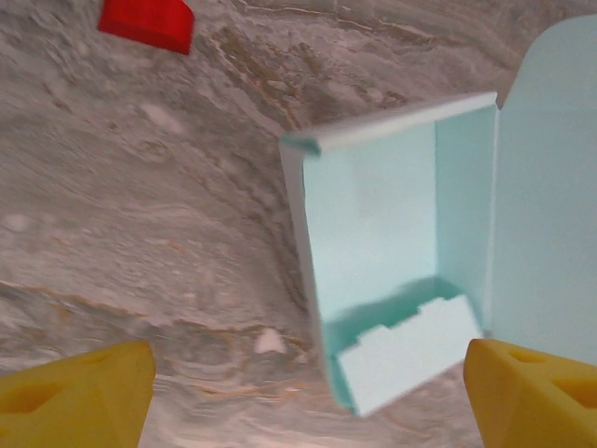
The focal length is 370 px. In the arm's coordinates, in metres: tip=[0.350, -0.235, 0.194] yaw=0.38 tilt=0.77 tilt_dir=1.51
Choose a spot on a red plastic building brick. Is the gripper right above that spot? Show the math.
Red plastic building brick: at (160, 23)
Spot straight below the gripper: (210, 331)
Offset right in the image: about -0.052 m
Offset up in the image: about 0.212 m
Image right, in the arm's axes = (cos(yaw), sin(yaw)) = (cos(0.38), sin(0.38)) = (0.929, 0.371)
Image up, in the arm's axes = (-sin(yaw), cos(yaw)) = (-0.371, 0.929)
Move = offset right * image right + offset up * image up = -0.052 * (0.929, 0.371) + 0.212 * (-0.371, 0.929) = (-0.127, 0.178) m
New position = tip + move = (0.350, -0.235) + (-0.127, 0.178) = (0.223, -0.057) m
Length of the move = sqrt((-0.127)^2 + 0.178^2) = 0.219 m
Lined up (within 0.02 m)? 0.219 >= 0.02, so no
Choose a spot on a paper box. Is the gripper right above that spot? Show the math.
Paper box: at (459, 200)
Spot straight below the gripper: (210, 331)
Offset right in the image: about 0.128 m
Offset up in the image: about 0.079 m
Image right, in the arm's axes = (cos(yaw), sin(yaw)) = (cos(0.38), sin(0.38)) = (0.929, 0.371)
Image up, in the arm's axes = (-sin(yaw), cos(yaw)) = (-0.371, 0.929)
Move = offset right * image right + offset up * image up = 0.128 * (0.929, 0.371) + 0.079 * (-0.371, 0.929) = (0.090, 0.121) m
New position = tip + move = (0.350, -0.235) + (0.090, 0.121) = (0.440, -0.114) m
Length of the move = sqrt(0.090^2 + 0.121^2) = 0.151 m
Lined up (within 0.02 m)? 0.151 >= 0.02, so no
